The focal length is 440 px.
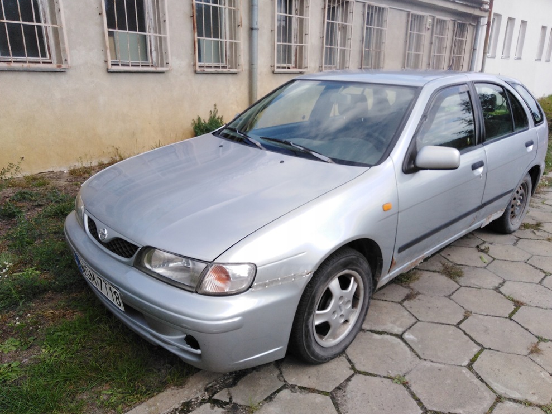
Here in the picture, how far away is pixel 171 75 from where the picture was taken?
6760 mm

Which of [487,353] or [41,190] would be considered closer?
[487,353]

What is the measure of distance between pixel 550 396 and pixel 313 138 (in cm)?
194

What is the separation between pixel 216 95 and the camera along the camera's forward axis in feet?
24.6

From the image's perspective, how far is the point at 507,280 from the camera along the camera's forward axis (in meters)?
3.43

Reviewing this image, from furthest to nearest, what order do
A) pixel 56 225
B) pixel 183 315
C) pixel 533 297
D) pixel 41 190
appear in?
pixel 41 190
pixel 56 225
pixel 533 297
pixel 183 315

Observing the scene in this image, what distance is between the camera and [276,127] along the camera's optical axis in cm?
320

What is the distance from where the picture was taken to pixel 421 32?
1228cm

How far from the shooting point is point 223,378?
2293 millimetres

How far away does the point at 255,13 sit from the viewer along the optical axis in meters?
7.59

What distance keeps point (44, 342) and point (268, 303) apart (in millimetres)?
1385

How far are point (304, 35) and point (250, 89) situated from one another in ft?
5.97

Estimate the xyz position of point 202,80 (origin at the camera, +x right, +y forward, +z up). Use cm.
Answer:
(-122, 722, 210)

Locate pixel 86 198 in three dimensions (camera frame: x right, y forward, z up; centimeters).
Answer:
(-116, 267, 5)

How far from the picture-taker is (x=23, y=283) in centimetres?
290

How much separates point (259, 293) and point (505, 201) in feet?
9.44

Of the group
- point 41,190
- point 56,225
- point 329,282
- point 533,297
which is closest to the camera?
point 329,282

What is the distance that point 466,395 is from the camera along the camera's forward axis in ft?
7.29

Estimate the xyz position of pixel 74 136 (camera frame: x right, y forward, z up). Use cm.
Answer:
(-276, 598, 96)

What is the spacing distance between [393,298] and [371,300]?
170 millimetres

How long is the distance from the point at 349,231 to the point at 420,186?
722 mm

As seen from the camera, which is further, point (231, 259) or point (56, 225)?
point (56, 225)

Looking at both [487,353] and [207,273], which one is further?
[487,353]
